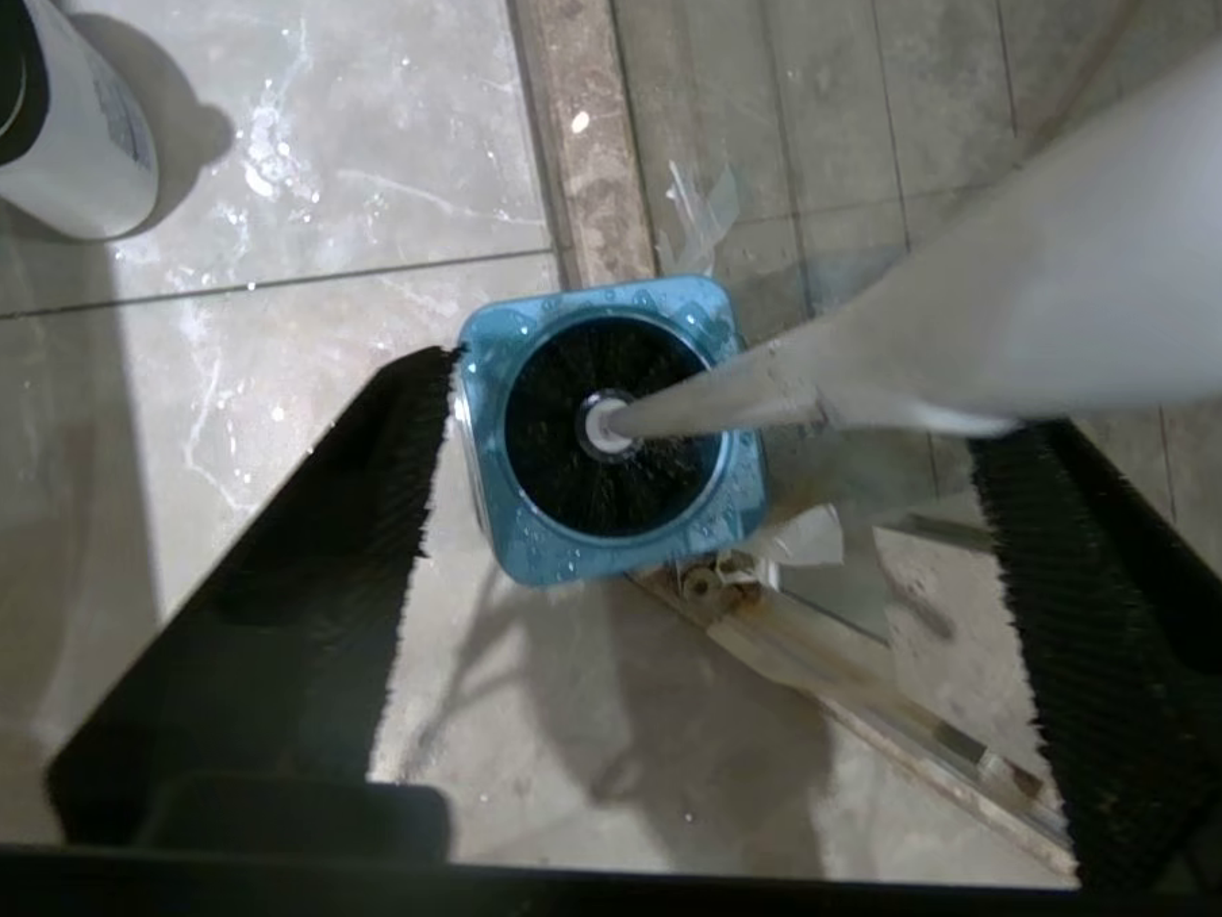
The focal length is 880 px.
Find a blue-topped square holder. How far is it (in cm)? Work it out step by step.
Position in the image: (590, 513)
Edges: (583, 289), (634, 570)
Size in the image = √((634 − 583)² + (570 − 289)²) = 286 px
Actual size ≈ 10.0 cm
Depth = focal length × actual size / size in the image = 880 × 10.0 / 286 = 30.8 cm
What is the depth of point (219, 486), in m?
0.438
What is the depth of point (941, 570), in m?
0.228
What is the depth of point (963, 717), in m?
0.227
